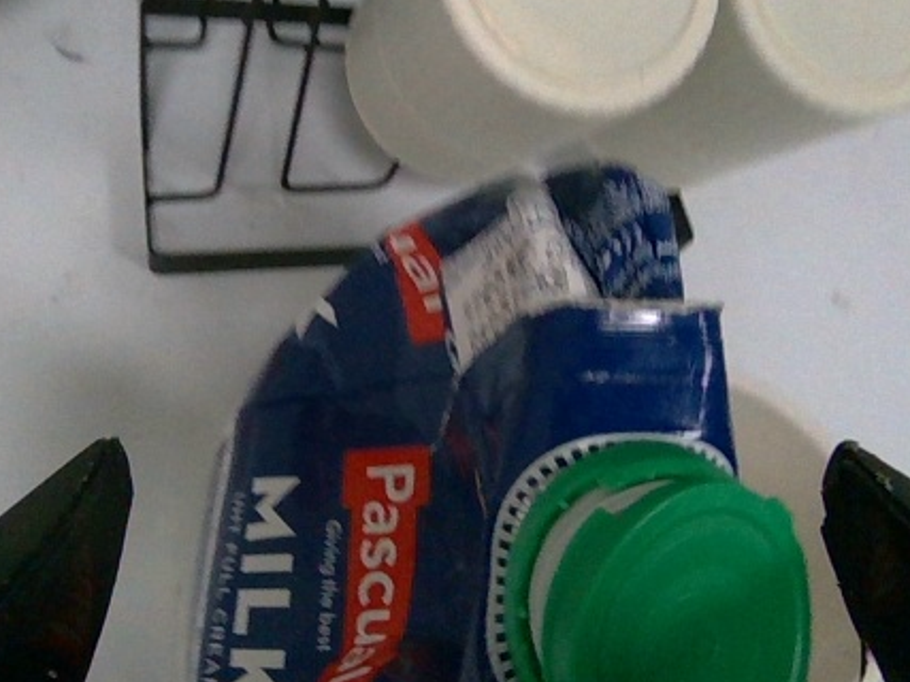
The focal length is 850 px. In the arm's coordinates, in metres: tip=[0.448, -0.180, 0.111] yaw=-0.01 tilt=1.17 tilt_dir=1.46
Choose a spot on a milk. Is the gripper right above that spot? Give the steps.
Milk: pixel (344, 578)
Spot straight below the gripper: (458, 447)
Error right in the image ≈ -0.002 m
Error up in the image ≈ -0.002 m
Image right, in the arm's axes = (cos(yaw), sin(yaw)) = (cos(-0.01), sin(-0.01)) = (1.000, -0.010)
Image up, in the arm's axes = (-sin(yaw), cos(yaw)) = (0.010, 1.000)
Move = error right × image right + error up × image up = -0.002 × (1.000, -0.010) + (-0.002) × (0.010, 1.000) = (-0.002, -0.002) m
Target = tip + move = (0.448, -0.180) + (-0.002, -0.002) = (0.446, -0.182) m
Length of the move = √((-0.002)² + (-0.002)²) = 0.003 m
Lined up (within 0.02 m)? 0.003 < 0.02, so yes
